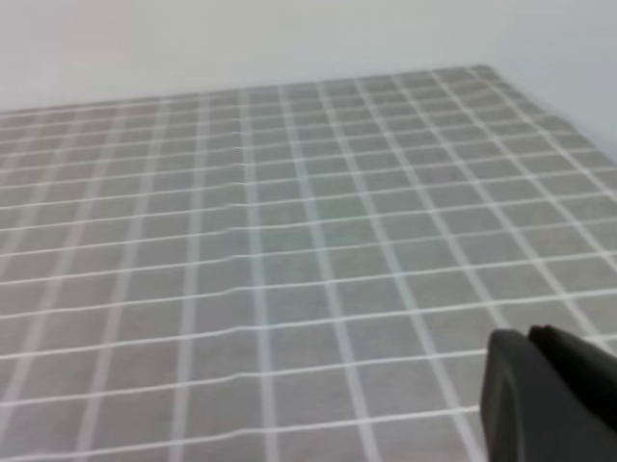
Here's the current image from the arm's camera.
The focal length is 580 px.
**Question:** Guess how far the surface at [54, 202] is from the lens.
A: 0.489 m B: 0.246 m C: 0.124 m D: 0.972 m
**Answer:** A

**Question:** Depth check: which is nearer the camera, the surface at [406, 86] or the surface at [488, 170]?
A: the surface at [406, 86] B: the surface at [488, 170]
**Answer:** B

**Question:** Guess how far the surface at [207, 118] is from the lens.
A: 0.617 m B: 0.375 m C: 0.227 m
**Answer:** A

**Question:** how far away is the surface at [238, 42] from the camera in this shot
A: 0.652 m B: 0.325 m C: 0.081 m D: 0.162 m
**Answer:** A

